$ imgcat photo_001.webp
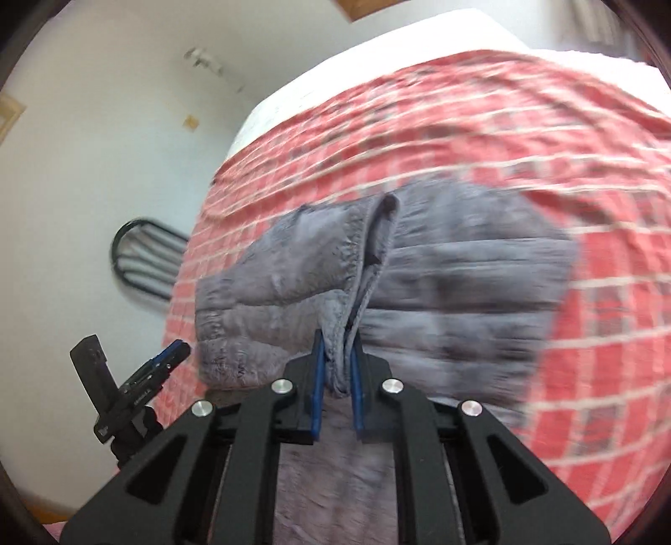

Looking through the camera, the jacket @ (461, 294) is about 19.6 centimeters away.
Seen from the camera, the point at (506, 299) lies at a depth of 17.3 centimeters.
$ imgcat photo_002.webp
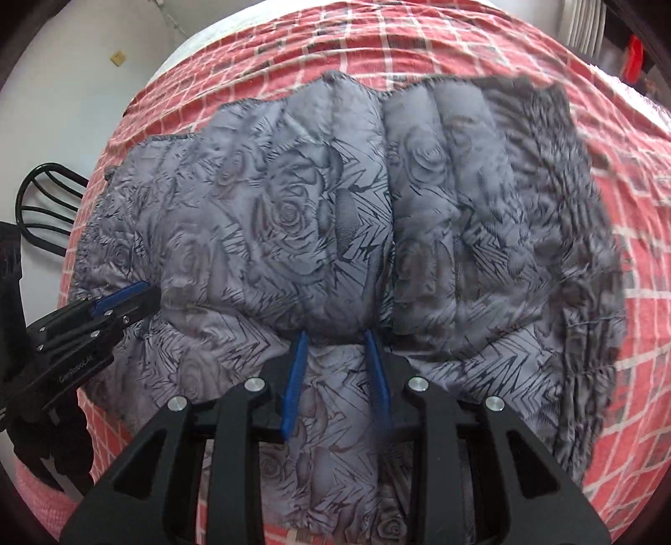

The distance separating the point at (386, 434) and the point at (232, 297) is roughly 9.5 centimeters.
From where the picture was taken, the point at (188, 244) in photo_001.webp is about 71.7 centimeters away.
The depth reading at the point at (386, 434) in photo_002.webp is 6.4 centimeters.
